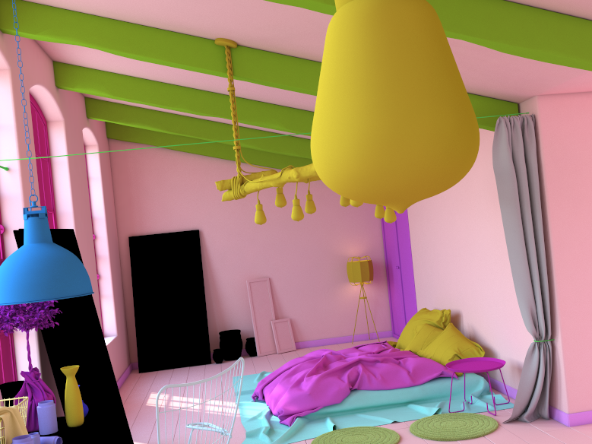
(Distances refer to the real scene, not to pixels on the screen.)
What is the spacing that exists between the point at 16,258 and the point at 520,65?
384 cm

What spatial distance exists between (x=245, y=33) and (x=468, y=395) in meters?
4.38

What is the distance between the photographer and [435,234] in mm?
8945

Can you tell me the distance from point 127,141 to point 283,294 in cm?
365

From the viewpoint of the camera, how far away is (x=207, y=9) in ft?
16.9

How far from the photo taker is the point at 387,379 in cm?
719

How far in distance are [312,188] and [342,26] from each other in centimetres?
1133

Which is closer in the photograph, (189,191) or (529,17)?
(529,17)

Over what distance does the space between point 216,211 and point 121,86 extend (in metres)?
4.04

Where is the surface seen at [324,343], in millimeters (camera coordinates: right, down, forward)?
(502, 2099, 11613)

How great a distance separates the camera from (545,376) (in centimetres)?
600

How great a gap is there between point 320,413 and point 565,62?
433 cm

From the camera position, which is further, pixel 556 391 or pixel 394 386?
pixel 394 386

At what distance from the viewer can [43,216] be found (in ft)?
12.3

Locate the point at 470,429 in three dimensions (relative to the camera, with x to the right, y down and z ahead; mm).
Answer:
(1566, 1864, 5960)

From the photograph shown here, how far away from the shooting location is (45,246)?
369 centimetres

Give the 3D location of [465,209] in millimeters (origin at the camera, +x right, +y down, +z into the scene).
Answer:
(1981, -147, 7798)

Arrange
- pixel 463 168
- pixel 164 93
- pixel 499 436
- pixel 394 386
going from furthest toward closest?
pixel 164 93 → pixel 394 386 → pixel 499 436 → pixel 463 168

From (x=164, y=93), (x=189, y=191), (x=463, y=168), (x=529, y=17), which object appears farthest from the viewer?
(x=189, y=191)

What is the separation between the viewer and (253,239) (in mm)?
11559

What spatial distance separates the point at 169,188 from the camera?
11425 mm

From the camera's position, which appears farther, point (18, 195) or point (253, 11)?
point (18, 195)

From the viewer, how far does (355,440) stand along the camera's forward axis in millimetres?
5996
